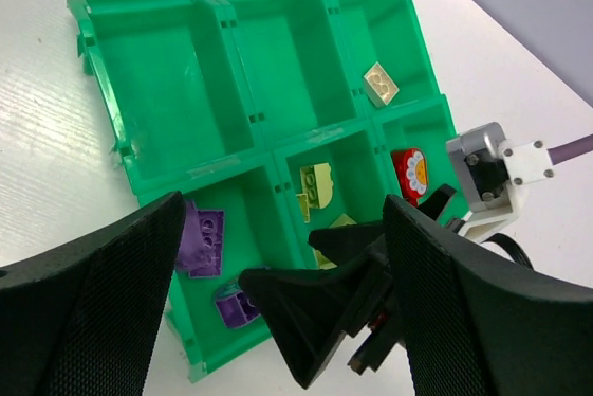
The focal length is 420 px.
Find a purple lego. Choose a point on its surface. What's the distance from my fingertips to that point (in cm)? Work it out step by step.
Where the fingertips would meet: at (282, 200), depth ≈ 14.9 cm
Purple lego: at (238, 311), depth ≈ 38.5 cm
Ahead = object depth - fingertip depth = 38.5 - 14.9 = 23.6 cm
Right of the fingertips ≈ -5.0 cm
Down from the fingertips ≈ 13.2 cm
Distance = √(ahead² + right² + down²) = √(23.6² + (-5.0)² + 13.2²) = 27.5 cm
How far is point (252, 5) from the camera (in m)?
0.442
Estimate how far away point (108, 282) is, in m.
0.091
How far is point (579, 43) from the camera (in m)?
0.681
